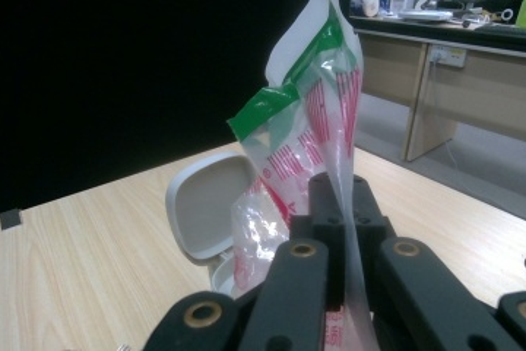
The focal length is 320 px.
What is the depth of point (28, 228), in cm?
41.8
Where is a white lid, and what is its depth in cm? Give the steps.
Position in the image: (209, 185)
Endpoints: (186, 254), (222, 152)
Size in pixels = √((222 − 186)² + (254 − 152)²) = 108 px
Actual size ≈ 7.7 cm
Depth = focal length × actual size ÷ size in pixels = 320 × 7.7 ÷ 108 = 22.8 cm
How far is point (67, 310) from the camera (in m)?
0.318
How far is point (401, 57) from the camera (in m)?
1.684
